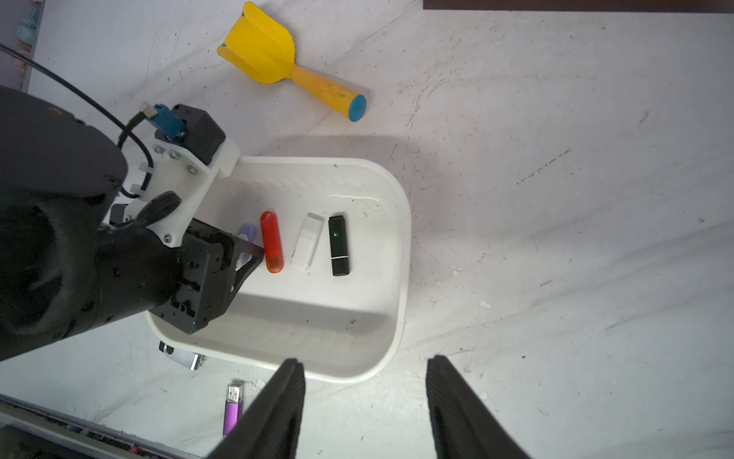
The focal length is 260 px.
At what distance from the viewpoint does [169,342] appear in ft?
0.756

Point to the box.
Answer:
(403, 258)

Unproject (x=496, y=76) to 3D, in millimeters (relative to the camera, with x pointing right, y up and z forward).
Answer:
(133, 139, 257)

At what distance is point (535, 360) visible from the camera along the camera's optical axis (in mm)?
222

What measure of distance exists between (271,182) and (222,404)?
23.4 cm

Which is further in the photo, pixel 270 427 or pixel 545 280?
pixel 545 280

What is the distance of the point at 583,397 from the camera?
21.1cm

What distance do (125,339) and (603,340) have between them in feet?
1.678

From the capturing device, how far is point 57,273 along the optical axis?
0.427ft

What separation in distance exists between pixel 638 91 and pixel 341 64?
11.22 inches

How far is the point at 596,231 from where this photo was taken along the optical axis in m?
0.223

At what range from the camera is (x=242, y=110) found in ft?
1.060

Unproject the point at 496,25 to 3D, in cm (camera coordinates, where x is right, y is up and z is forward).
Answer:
(13.7, 19.0, 26.2)

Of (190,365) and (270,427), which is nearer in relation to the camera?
(270,427)

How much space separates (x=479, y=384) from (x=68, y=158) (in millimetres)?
307

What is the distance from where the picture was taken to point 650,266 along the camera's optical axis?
0.211 metres

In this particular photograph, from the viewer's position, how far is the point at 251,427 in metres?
0.063

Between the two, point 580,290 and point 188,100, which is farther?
point 188,100

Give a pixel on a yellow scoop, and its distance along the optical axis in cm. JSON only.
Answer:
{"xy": [285, 63], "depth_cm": 30.9}
